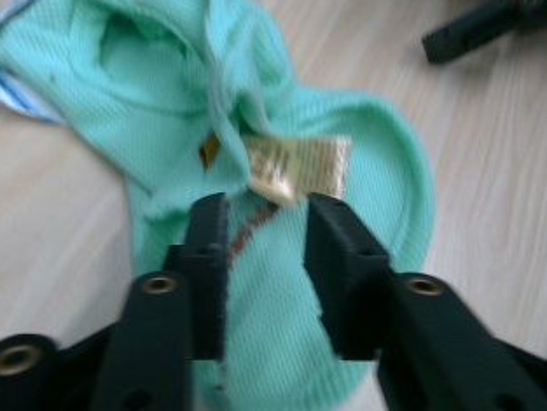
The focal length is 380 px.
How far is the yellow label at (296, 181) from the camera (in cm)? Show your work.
True span ≈ 2.6 cm
Edges: (296, 205), (297, 139)
Span in the image = √((297 − 296)² + (205 − 139)²) = 66 px
Depth = focal length × true span / span in the image = 380 × 2.6 / 66 = 15.0 cm
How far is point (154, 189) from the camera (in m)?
0.149
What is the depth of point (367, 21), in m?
0.232
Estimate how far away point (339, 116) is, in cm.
17.9
